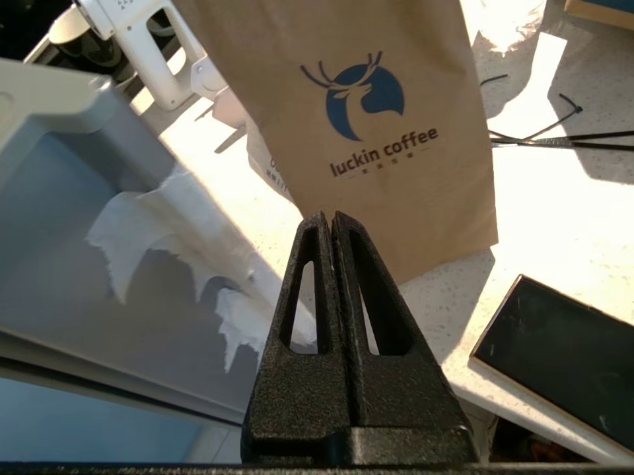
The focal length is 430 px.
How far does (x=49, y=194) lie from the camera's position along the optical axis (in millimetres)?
93

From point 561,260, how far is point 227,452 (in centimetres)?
102.4

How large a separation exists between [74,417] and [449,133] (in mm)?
864

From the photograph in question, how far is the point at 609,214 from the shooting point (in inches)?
14.50

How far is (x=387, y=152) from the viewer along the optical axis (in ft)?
0.896

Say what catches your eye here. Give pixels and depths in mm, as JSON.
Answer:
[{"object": "brown paper bag", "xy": [372, 119], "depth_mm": 261}, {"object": "white counter", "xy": [583, 218], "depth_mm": 372}, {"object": "dark phone", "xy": [596, 369], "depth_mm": 307}]

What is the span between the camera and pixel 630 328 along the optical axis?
31.5 centimetres

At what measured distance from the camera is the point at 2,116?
0.286 feet

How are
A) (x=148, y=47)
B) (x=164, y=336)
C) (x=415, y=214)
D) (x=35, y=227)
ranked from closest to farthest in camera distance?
1. (x=35, y=227)
2. (x=164, y=336)
3. (x=415, y=214)
4. (x=148, y=47)

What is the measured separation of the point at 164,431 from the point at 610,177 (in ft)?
3.466

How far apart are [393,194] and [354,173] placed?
0.111 feet

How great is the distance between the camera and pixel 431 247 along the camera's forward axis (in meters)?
0.339

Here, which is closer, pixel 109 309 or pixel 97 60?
pixel 109 309

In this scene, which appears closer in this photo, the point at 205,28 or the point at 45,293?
the point at 45,293

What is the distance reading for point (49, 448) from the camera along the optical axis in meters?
0.758

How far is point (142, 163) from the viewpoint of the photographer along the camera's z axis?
0.327ft

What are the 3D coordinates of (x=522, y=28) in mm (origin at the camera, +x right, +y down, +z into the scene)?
(231, -237, 491)

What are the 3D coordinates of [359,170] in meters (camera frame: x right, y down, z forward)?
(0.027, -0.043, 0.279)
